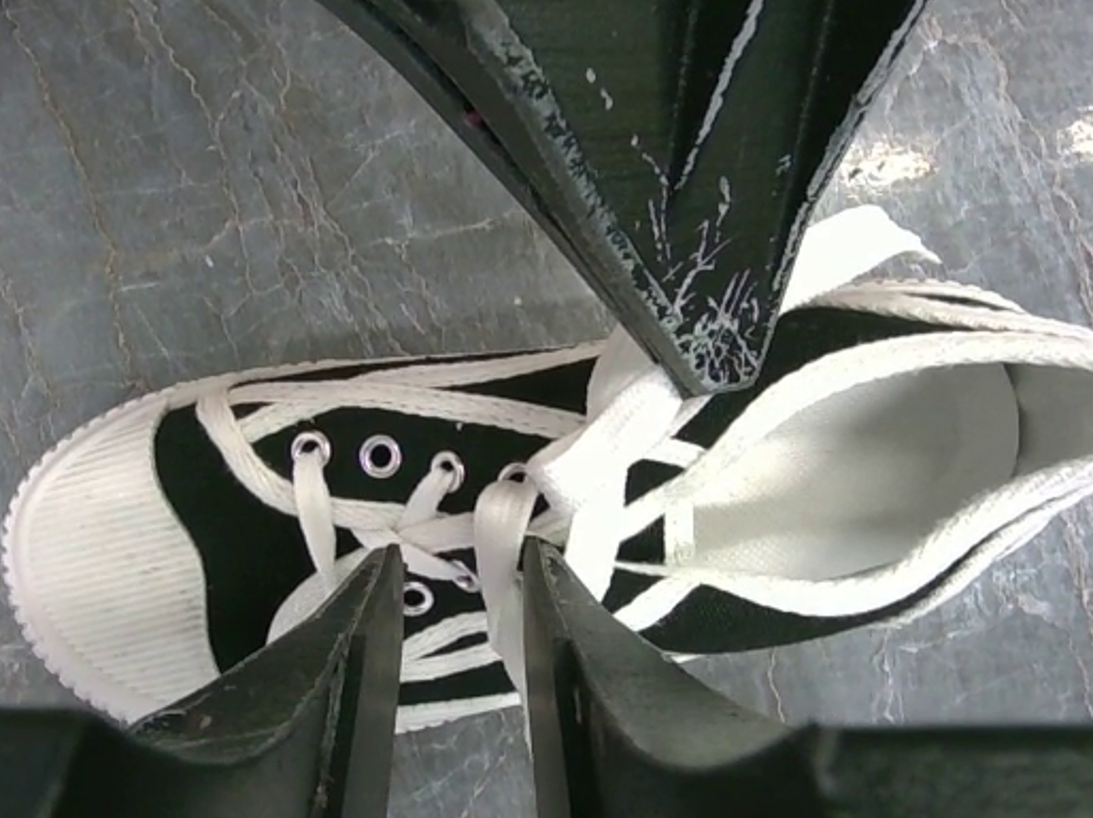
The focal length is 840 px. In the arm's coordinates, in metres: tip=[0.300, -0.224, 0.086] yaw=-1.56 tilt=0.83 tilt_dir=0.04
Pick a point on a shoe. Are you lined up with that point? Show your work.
Shoe: at (919, 421)
Going straight down, the gripper lands at: (464, 554)
Error right in the picture ≈ 0.104 m
Error up in the picture ≈ 0.026 m
Picture right, in the arm's axes = (cos(yaw), sin(yaw)) = (cos(-1.56), sin(-1.56)) = (0.011, -1.000)
Picture up, in the arm's axes = (-sin(yaw), cos(yaw)) = (1.000, 0.011)
Move = error right · picture right + error up · picture up = 0.104 · (0.011, -1.000) + 0.026 · (1.000, 0.011) = (0.027, -0.104) m
Goal = tip + move = (0.300, -0.224) + (0.027, -0.104) = (0.327, -0.328) m
Length of the move = √(0.027² + (-0.104)²) = 0.107 m
Lined up (within 0.02 m)? 0.107 ≥ 0.02, so no
